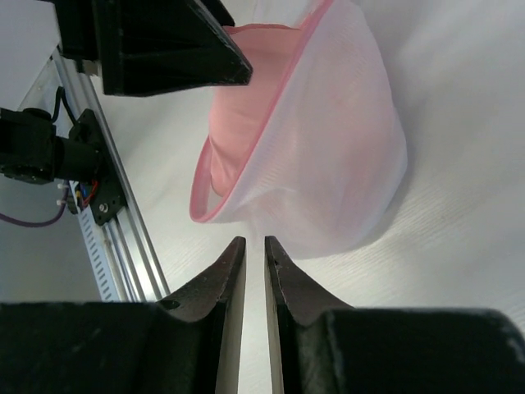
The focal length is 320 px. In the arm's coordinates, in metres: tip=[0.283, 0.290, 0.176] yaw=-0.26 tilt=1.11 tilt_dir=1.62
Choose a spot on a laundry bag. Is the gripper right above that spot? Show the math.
Laundry bag: pixel (316, 67)
Where the gripper would land: (340, 245)
Error right in the image ≈ 0.008 m (as if seen from straight overhead; perspective puts the point's pixel left of the landing spot)
Error up in the image ≈ 0.118 m
Image right, in the arm's axes = (cos(yaw), sin(yaw)) = (cos(-0.26), sin(-0.26)) = (0.966, -0.257)
Image up, in the arm's axes = (-sin(yaw), cos(yaw)) = (0.257, 0.966)
Move = error right × image right + error up × image up = 0.008 × (0.966, -0.257) + 0.118 × (0.257, 0.966) = (0.038, 0.112) m
New position = tip + move = (0.283, 0.290) + (0.038, 0.112) = (0.321, 0.402) m
Distance to move = √(0.038² + 0.112²) = 0.118 m
Lined up (within 0.02 m)? 0.118 ≥ 0.02, so no
